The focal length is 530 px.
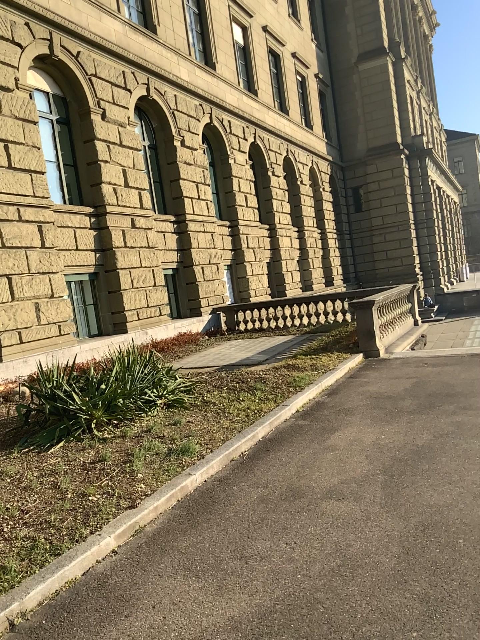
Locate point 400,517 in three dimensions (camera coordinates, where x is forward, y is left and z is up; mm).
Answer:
(3312, -1007, -1277)

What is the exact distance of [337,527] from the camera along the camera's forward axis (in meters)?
3.29

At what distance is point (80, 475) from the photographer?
4402 mm

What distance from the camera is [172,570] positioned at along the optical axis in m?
3.01

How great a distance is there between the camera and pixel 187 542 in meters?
3.32

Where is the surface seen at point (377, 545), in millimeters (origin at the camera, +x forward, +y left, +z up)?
(3014, -788, -1319)

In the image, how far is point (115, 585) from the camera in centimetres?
291

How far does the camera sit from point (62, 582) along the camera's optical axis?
2.97 metres

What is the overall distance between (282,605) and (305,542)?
62cm

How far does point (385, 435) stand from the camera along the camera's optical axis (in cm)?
491

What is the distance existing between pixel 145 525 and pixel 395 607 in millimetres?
1789

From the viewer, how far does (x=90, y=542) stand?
11.1 feet

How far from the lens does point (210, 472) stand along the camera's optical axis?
14.7ft

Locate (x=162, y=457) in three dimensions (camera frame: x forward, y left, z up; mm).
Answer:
(4711, 679, -1284)
